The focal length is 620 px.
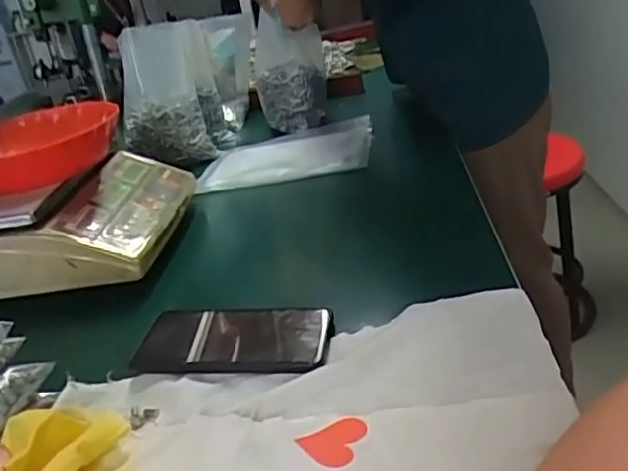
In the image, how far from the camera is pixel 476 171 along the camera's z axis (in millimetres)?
927

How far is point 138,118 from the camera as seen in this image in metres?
0.979

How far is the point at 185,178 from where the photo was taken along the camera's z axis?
85.0cm

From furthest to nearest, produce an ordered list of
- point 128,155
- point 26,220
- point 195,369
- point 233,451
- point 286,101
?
point 286,101 > point 128,155 > point 26,220 > point 195,369 > point 233,451

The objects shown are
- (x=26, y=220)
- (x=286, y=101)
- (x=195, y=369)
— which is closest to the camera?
(x=195, y=369)

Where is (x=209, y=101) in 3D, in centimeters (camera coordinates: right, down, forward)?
(-18.4, -23.4, 108.7)

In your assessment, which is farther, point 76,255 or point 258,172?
point 258,172

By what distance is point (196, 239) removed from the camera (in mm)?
903

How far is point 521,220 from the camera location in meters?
1.040

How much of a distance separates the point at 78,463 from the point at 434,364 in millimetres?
254

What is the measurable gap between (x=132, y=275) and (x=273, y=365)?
0.750 feet

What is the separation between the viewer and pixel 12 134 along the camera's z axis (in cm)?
78.6

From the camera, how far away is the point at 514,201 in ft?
3.329

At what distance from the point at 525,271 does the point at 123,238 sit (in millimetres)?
709

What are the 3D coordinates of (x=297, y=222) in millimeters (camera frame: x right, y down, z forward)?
(-25, -20, 938)

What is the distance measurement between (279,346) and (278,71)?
623 millimetres

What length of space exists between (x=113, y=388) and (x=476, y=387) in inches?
11.34

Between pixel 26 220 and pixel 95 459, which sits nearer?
pixel 95 459

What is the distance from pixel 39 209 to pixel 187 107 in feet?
1.386

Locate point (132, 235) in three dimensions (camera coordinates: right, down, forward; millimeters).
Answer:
(-202, -1, 691)

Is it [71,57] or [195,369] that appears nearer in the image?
[195,369]

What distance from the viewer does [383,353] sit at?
0.478m

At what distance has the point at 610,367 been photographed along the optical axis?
1685 mm
